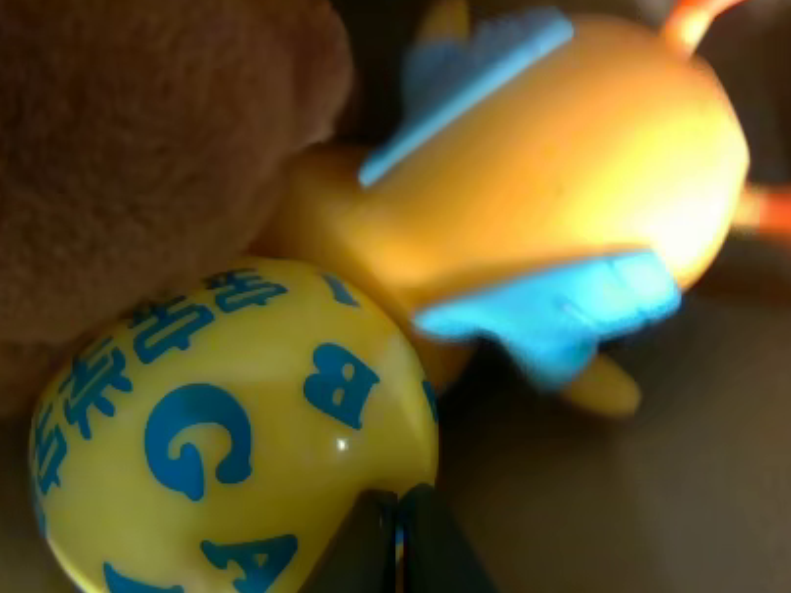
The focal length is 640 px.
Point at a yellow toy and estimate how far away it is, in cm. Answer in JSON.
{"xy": [237, 411], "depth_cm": 8.8}
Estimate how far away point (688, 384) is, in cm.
11.7
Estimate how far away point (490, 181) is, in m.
0.099
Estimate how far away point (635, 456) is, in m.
0.110
